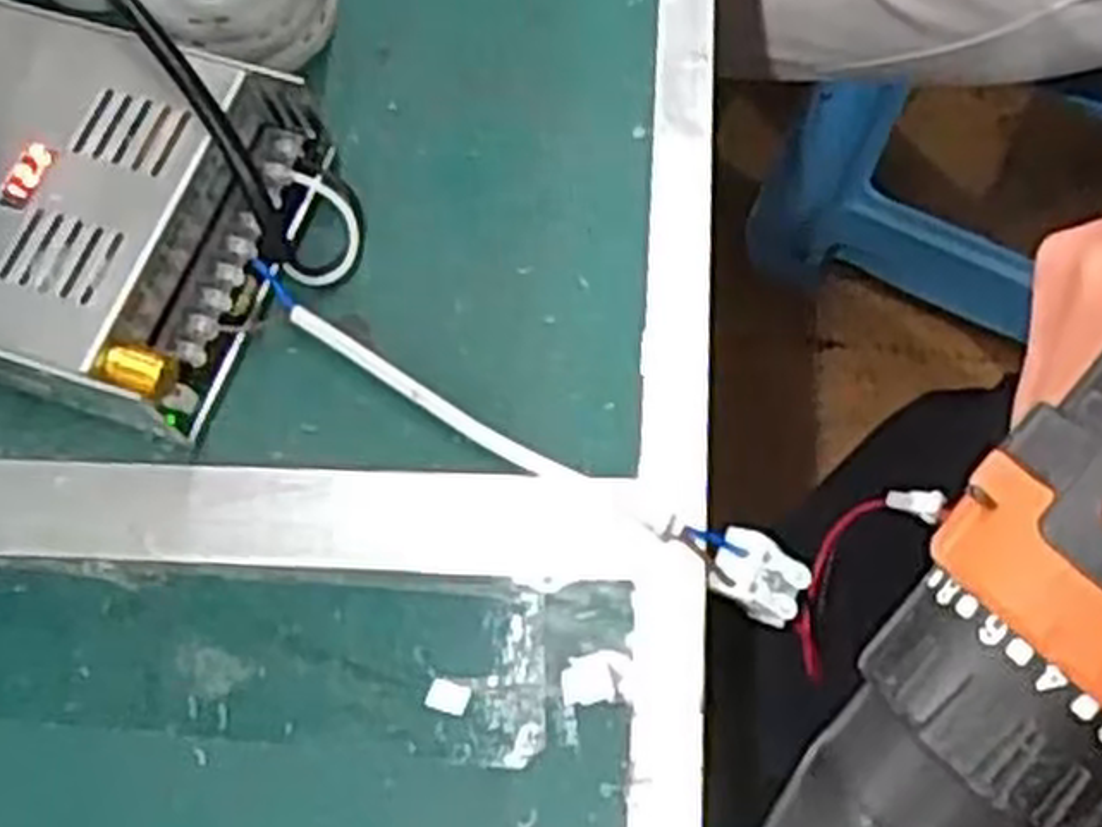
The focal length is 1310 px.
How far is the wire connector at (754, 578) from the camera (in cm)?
40.0
